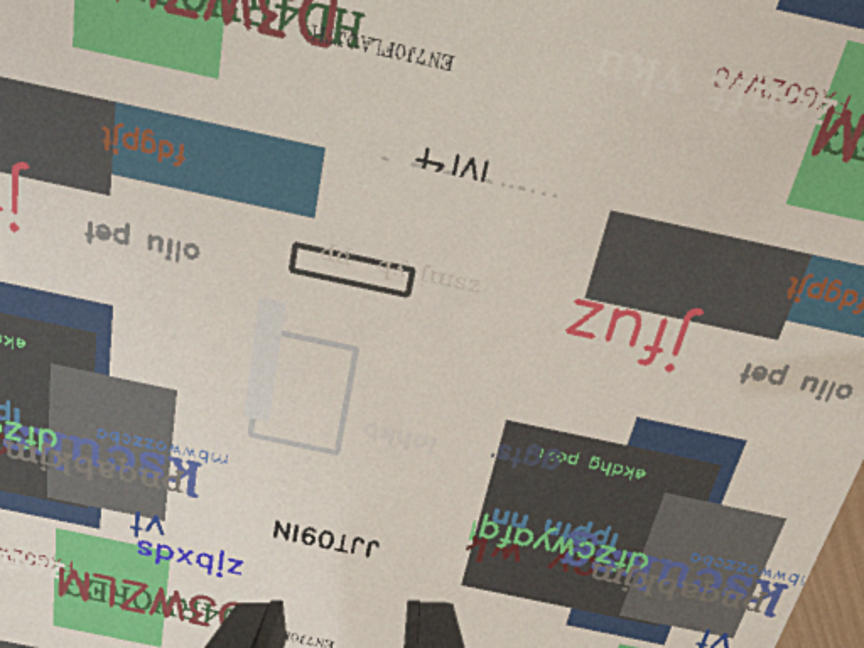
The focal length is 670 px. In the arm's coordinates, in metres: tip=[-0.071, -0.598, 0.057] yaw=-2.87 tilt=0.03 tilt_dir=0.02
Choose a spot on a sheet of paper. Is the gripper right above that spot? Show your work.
Sheet of paper: pixel (426, 316)
Where the gripper would land: (396, 401)
Error right in the image ≈ 0.007 m
Error up in the image ≈ 0.019 m
Image right, in the arm's axes = (cos(yaw), sin(yaw)) = (cos(-2.87), sin(-2.87)) = (-0.963, -0.268)
Image up, in the arm's axes = (-sin(yaw), cos(yaw)) = (0.268, -0.963)
Move = error right · image right + error up · image up = 0.007 · (-0.963, -0.268) + 0.019 · (0.268, -0.963) = (-0.002, -0.020) m
Goal = tip + move = (-0.071, -0.598) + (-0.002, -0.020) = (-0.073, -0.618) m
Distance to move = √((-0.002)² + (-0.020)²) = 0.02010 m
Lined up (within 0.02 m)? 0.02010 ≥ 0.02, so no
